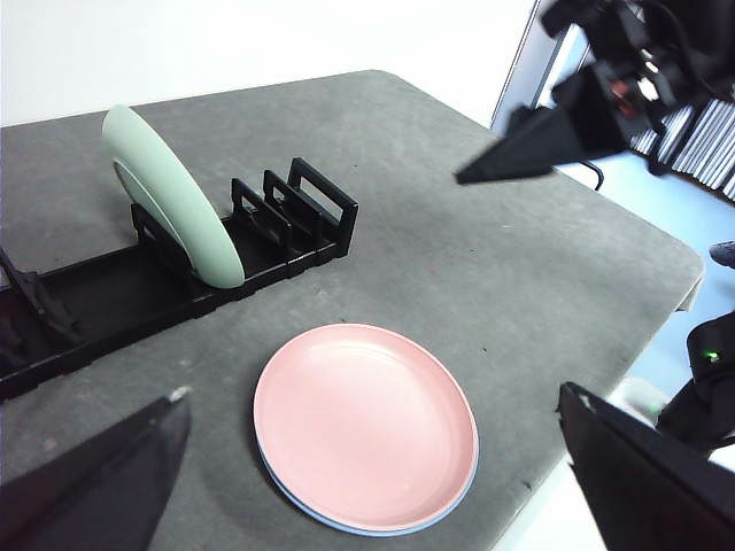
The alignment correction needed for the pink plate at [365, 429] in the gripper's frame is 0 inches to the left and 9 inches down.
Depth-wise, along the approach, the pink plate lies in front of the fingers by 12 inches.
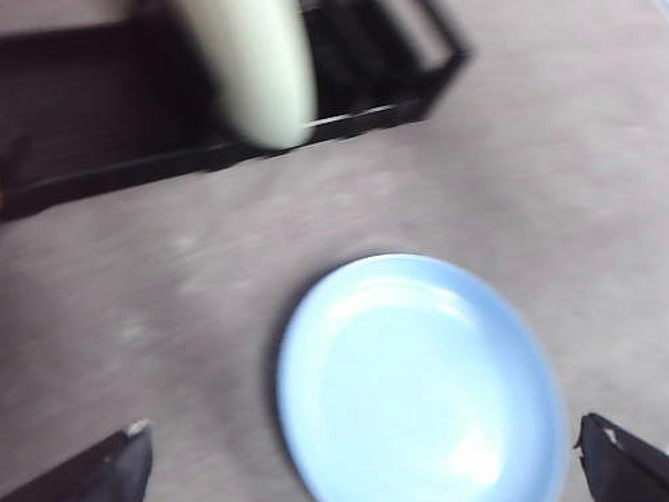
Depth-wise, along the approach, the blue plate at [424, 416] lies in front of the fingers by 9 inches.
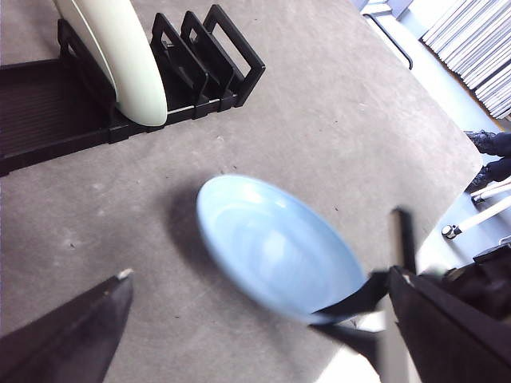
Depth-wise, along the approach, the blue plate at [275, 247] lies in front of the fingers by 11 inches.
